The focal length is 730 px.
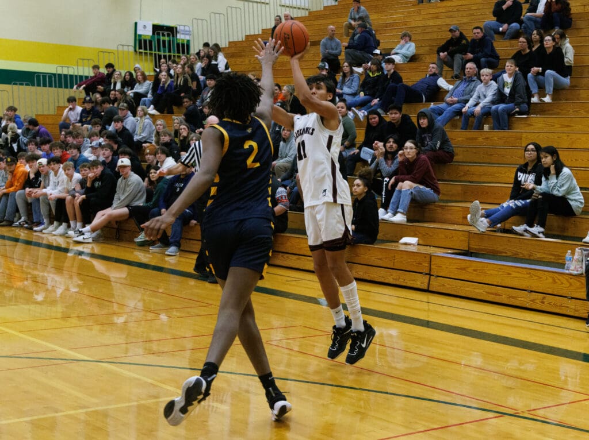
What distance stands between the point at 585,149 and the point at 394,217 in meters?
2.58

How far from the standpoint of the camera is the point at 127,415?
375 centimetres

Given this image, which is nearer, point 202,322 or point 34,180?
point 202,322

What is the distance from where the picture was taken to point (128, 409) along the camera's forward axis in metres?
3.85

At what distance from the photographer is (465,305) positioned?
711cm

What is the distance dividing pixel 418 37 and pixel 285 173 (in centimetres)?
585

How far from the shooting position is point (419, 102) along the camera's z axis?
12102 millimetres

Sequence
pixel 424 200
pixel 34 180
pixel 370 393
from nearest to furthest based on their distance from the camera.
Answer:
pixel 370 393 → pixel 424 200 → pixel 34 180

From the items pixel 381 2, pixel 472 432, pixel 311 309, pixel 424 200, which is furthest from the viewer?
pixel 381 2

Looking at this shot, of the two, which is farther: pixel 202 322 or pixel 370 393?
pixel 202 322

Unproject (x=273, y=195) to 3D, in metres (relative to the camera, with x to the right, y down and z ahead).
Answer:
(-0.26, -0.30, 8.94)

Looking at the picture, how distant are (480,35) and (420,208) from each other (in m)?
4.20

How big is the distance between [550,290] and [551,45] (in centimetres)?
515

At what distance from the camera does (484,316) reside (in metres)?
6.62

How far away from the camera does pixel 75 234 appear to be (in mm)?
11734

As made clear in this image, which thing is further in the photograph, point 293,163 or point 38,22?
point 38,22

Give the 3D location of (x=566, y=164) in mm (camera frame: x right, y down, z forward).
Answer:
(3427, -699, 9195)

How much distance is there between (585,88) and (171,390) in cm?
872

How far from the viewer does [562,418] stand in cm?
393

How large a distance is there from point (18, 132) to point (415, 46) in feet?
27.9

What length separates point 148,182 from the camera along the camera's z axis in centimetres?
1195

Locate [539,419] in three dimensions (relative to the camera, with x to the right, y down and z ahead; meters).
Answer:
(1.31, 1.07, 3.90)

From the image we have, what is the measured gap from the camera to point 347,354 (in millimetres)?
5062
